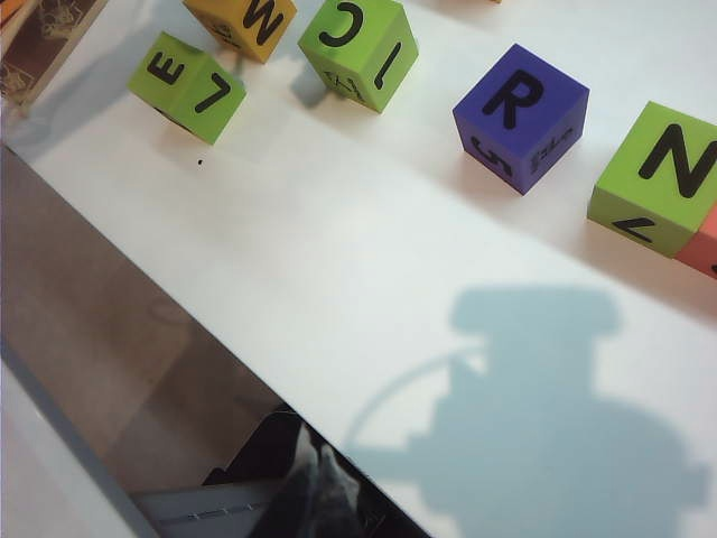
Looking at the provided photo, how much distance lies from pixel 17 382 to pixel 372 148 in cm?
33.5

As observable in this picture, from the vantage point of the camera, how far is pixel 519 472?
279 mm

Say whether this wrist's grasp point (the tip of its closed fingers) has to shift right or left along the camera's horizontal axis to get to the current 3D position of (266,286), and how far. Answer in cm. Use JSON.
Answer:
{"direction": "left", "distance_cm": 6.0}

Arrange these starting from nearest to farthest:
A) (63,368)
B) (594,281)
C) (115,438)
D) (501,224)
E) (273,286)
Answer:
(594,281), (501,224), (273,286), (115,438), (63,368)

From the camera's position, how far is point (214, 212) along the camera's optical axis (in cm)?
38.4

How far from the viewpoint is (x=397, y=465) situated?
0.300 metres

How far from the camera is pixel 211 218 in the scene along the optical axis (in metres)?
0.384

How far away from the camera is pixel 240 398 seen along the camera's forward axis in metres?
1.308

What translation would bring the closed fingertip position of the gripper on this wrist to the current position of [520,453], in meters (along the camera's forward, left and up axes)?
(0.185, -0.094, -0.065)

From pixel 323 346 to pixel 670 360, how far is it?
19.8 centimetres

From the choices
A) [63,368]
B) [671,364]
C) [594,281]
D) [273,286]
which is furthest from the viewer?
[63,368]

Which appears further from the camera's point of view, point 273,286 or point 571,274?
point 273,286

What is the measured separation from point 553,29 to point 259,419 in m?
1.134

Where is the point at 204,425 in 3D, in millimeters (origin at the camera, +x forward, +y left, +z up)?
(1323, 415, -408)

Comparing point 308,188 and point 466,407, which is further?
point 308,188

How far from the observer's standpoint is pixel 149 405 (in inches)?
54.68

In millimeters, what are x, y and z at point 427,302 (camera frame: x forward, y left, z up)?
(316, -39, -22)

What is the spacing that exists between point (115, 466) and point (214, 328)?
4.153 ft

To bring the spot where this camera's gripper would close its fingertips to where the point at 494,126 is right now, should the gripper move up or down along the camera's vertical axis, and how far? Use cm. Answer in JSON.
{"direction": "up", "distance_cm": 11.3}

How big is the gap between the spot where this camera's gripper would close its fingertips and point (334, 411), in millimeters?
230

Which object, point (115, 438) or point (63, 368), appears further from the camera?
point (63, 368)

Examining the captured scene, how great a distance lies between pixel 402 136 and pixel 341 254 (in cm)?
9.2

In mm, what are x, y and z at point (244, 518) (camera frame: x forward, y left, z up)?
(688, 162, -337)

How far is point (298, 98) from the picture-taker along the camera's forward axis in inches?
15.11

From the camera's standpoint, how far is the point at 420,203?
1.093ft

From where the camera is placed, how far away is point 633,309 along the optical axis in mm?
279
